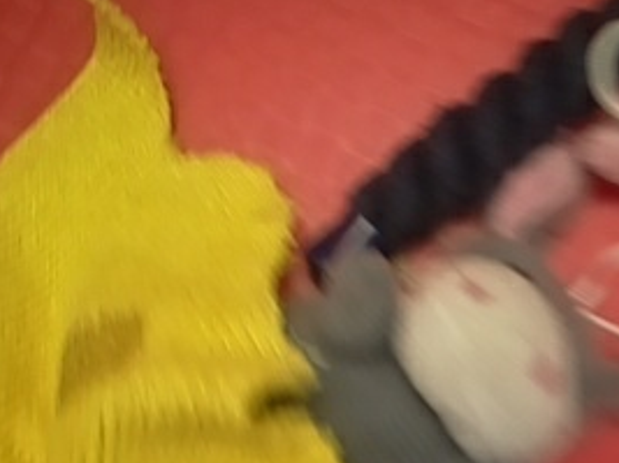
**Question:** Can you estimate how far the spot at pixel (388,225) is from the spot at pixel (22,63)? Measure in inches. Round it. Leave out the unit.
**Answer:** 4

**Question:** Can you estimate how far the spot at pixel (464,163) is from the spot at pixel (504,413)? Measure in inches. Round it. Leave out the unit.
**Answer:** 2

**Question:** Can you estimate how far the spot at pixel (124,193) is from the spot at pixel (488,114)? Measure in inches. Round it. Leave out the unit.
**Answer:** 3

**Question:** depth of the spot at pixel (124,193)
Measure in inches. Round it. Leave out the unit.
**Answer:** 7

